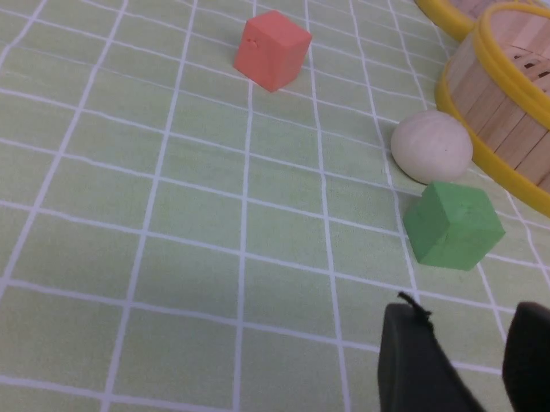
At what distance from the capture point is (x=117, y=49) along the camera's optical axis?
0.330 m

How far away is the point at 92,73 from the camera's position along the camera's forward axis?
30.7 cm

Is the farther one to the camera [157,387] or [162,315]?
[162,315]

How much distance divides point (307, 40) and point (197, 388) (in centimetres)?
24.4

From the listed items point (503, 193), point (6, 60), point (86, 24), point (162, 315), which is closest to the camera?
point (162, 315)

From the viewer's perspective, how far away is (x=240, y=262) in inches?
9.97

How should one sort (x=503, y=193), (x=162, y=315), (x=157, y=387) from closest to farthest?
(x=157, y=387)
(x=162, y=315)
(x=503, y=193)

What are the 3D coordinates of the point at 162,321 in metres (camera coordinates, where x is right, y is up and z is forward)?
(-0.048, -0.049, 0.218)

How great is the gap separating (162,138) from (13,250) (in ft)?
0.345

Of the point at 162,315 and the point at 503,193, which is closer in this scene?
the point at 162,315

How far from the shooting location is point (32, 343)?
0.194 meters

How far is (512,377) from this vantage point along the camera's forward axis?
110 mm

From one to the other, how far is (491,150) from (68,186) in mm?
289

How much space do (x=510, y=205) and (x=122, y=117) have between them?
0.877ft

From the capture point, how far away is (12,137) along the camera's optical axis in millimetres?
256

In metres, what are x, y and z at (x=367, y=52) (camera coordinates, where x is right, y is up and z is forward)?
(0.079, 0.131, 0.447)

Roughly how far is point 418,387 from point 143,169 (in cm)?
21.4

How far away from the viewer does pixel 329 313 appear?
25.2cm

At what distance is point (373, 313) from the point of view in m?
0.262

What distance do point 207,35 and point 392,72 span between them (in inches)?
6.31

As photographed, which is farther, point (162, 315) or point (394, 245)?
point (394, 245)

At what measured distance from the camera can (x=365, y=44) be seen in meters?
0.456

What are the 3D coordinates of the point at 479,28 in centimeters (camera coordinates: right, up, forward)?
(15.2, 13.3, 39.3)
